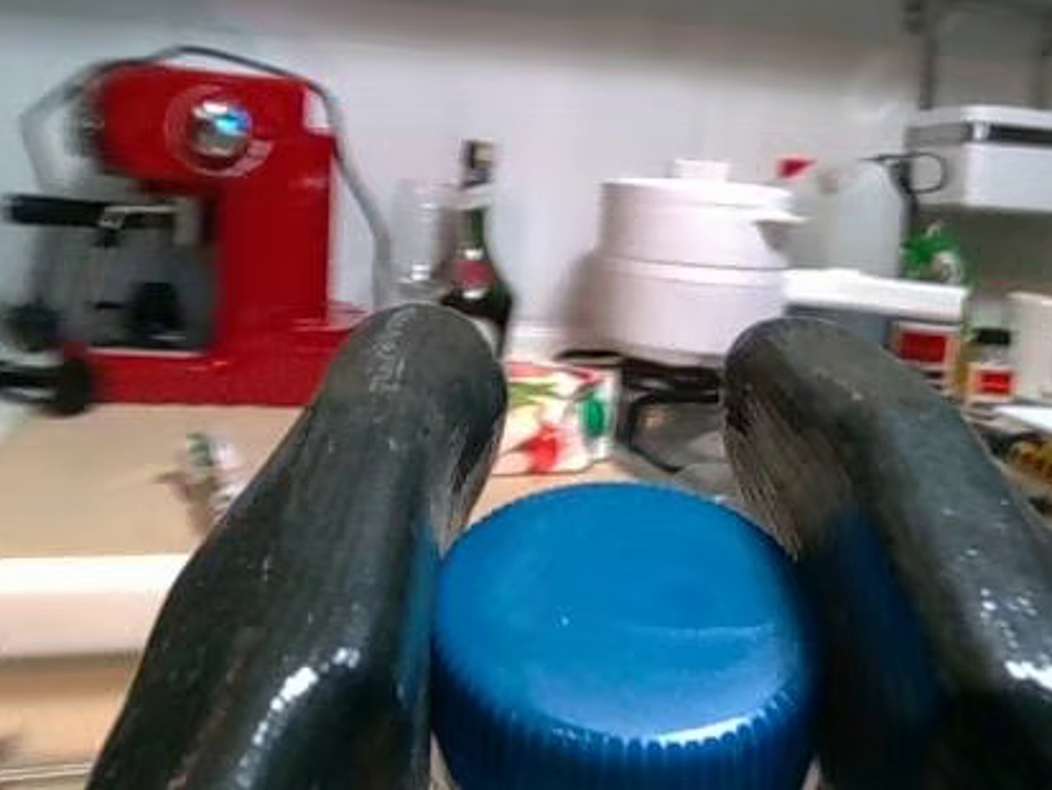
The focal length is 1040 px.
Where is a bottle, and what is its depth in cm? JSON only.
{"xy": [480, 291], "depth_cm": 101.1}
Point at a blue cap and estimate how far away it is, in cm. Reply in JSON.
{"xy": [622, 628], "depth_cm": 7.0}
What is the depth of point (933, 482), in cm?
6.7
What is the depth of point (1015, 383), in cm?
105.4
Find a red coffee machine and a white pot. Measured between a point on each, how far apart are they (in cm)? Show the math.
Red coffee machine: pixel (225, 159), depth ≈ 83.8 cm
White pot: pixel (711, 222), depth ≈ 93.8 cm
Gap across the image ≈ 41.5 cm
Depth gap = 93.8 − 83.8 = 10.0 cm
Distance = √(gap across the image² + depth gap²) = √(41.5² + 10.0²) = 42.7 cm
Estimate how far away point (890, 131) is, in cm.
125.6
